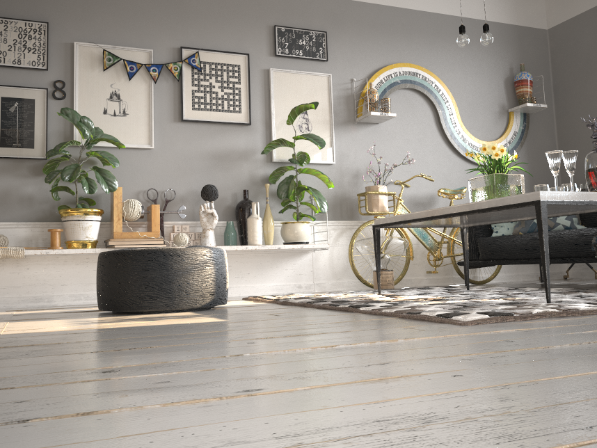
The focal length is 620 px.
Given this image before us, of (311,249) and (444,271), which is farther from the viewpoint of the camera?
(444,271)

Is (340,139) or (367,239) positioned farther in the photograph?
(340,139)

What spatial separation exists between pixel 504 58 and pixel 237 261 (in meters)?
3.49

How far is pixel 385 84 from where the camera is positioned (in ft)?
18.3

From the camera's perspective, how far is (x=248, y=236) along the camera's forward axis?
4.73 metres

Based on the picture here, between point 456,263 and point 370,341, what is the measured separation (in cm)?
424

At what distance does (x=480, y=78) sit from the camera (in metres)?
6.05

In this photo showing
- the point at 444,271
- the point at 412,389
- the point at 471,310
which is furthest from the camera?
the point at 444,271

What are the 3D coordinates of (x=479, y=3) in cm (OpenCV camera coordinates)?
(183, -222, 613)

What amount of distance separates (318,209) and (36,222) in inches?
82.0

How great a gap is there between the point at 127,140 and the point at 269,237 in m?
1.31

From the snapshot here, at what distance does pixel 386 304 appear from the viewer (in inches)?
117

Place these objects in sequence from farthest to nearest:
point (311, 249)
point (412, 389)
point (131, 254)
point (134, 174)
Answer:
point (311, 249) → point (134, 174) → point (131, 254) → point (412, 389)

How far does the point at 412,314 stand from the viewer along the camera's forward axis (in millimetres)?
2434

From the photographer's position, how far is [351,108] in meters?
5.46

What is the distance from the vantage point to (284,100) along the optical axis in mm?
5183

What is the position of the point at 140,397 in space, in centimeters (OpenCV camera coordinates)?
(-27, 29, 106)

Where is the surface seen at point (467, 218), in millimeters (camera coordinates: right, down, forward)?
(959, -34, 3494)

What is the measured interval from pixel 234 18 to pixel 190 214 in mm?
1701

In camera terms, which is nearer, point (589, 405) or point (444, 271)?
point (589, 405)

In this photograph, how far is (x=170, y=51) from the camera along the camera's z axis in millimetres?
4855

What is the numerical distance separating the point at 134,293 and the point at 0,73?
89.3 inches

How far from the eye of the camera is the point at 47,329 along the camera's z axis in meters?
2.50
